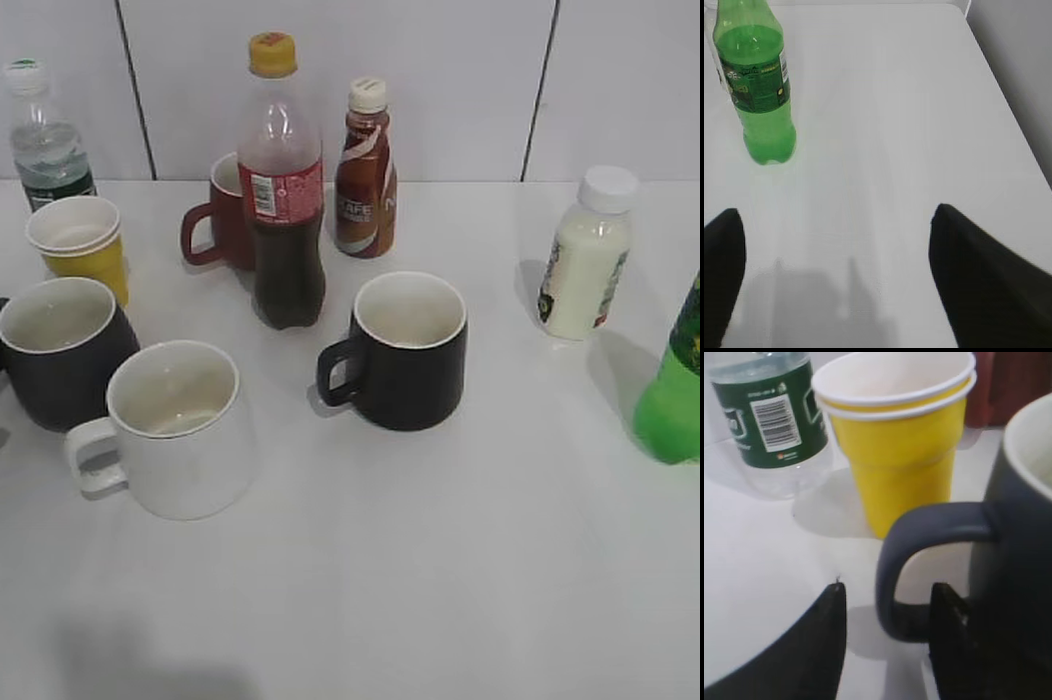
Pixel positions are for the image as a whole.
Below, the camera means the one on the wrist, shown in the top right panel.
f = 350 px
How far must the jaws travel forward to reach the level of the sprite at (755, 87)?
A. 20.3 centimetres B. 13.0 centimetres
A. 20.3 centimetres
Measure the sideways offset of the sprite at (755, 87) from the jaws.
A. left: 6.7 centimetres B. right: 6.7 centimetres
A. left: 6.7 centimetres
